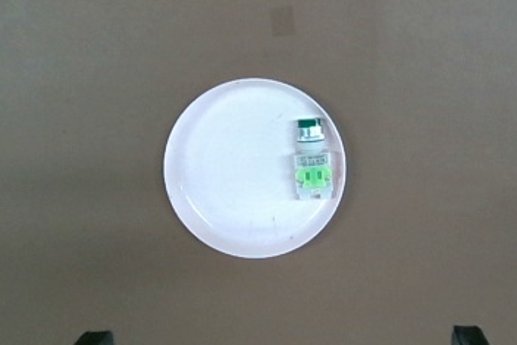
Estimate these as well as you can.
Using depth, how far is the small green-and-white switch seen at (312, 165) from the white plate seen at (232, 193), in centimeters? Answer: around 9.1 centimeters
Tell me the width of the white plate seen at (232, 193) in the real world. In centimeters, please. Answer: around 18.6 centimeters
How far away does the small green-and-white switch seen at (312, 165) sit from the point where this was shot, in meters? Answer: around 0.572 meters
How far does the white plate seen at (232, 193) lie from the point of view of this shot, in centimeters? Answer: around 59.4 centimeters
